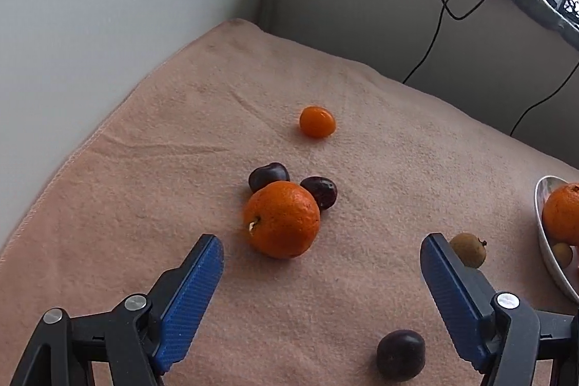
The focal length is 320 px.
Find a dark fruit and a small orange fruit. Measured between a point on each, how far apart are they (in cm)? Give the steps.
Dark fruit: at (402, 351), depth ≈ 12.7 cm
Small orange fruit: at (282, 216), depth ≈ 15.1 cm
Gap across the image ≈ 8.6 cm
Depth gap = 15.1 - 12.7 = 2.4 cm
Straight-line distance = √(gap across the image² + depth gap²) = √(8.6² + 2.4²) = 8.9 cm
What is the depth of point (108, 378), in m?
0.086
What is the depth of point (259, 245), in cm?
15.4
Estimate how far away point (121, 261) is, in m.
0.130
